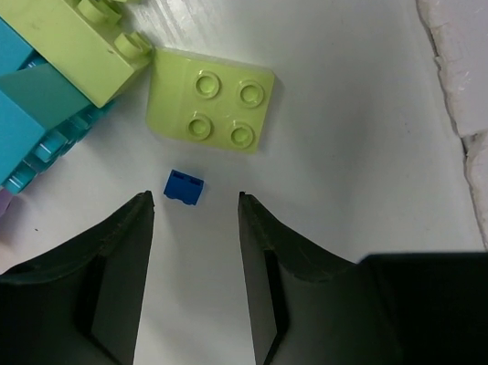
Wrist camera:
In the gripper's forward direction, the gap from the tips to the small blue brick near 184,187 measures 0.4 in.
